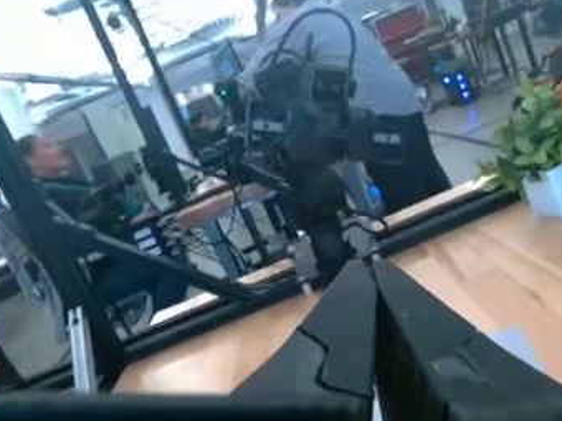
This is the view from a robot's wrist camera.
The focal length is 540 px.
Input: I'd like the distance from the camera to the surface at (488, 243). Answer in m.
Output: It's roughly 0.664 meters from the lens.
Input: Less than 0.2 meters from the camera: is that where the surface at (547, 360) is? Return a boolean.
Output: False
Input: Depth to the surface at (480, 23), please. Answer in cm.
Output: Roughly 448.5 centimeters from the viewpoint.
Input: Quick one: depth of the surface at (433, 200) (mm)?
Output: Approximately 860 millimeters.
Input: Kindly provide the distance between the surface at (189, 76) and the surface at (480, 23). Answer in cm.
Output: ~252.8 centimeters
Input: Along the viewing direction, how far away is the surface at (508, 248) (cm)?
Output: 62.5 centimeters from the camera.
